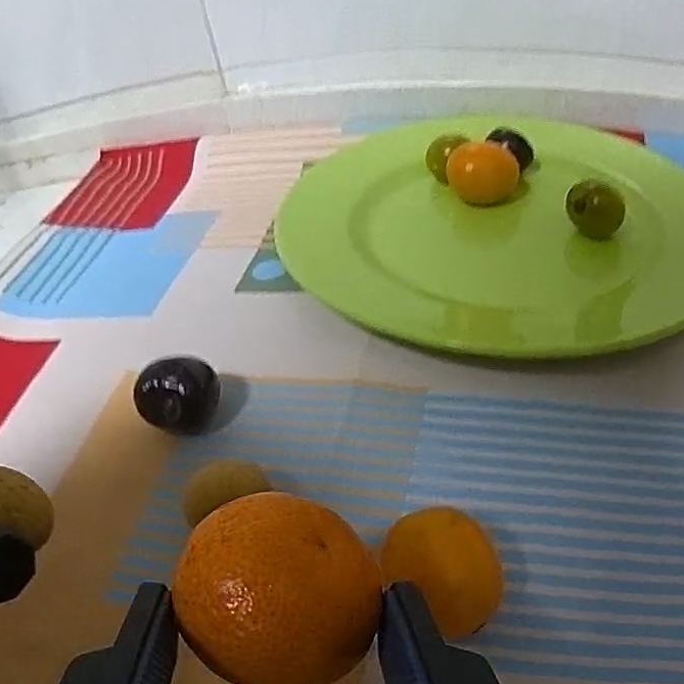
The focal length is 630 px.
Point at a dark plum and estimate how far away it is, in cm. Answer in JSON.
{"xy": [176, 394], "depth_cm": 21.8}
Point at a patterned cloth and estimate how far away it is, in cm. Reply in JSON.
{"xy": [626, 502], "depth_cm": 17.2}
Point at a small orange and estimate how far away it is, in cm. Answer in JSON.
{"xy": [447, 566], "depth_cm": 14.6}
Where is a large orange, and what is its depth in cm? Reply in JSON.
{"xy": [279, 593], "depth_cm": 10.2}
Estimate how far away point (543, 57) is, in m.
0.309
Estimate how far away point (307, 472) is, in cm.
20.8
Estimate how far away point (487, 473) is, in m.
0.192
